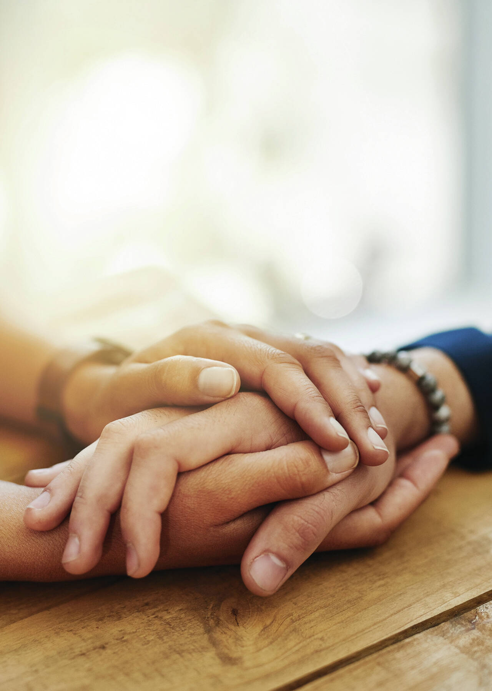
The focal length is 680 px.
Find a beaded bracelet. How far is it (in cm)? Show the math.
Location: (422, 384)
Opposite edges: (379, 350), (450, 431)
Size in pixels = √((450 − 379)² + (431 − 350)²) = 108 px
Actual size ≈ 5.9 cm
Depth = focal length × actual size / size in pixels = 680 × 5.9 / 108 = 37.1 cm
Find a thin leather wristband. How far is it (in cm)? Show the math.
Location: (61, 377)
Opposite edges: (40, 424), (101, 338)
Size in pixels = √((101 − 40)² + (424 − 338)²) = 105 px
Actual size ≈ 5.9 cm
Depth = focal length × actual size / size in pixels = 680 × 5.9 / 105 = 38.2 cm
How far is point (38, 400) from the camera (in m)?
0.391
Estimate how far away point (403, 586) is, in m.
0.266
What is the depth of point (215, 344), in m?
0.308
